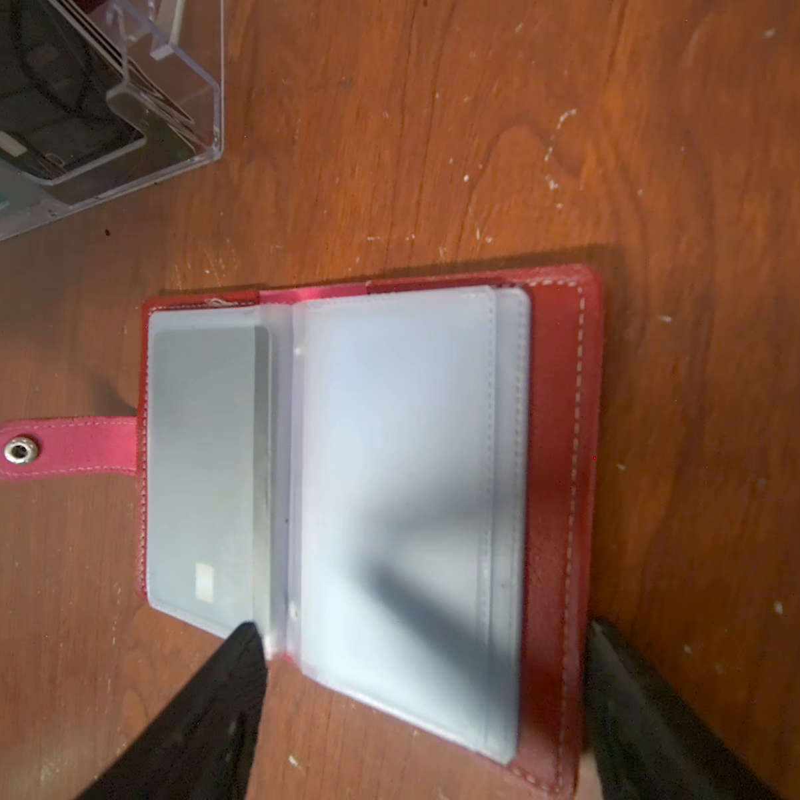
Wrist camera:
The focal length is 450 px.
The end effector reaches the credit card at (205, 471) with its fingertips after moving 6 centimetres to the left, 1 centimetre up and 5 centimetres forward.
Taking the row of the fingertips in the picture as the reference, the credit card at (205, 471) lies above it.
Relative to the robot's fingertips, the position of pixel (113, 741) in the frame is lower.
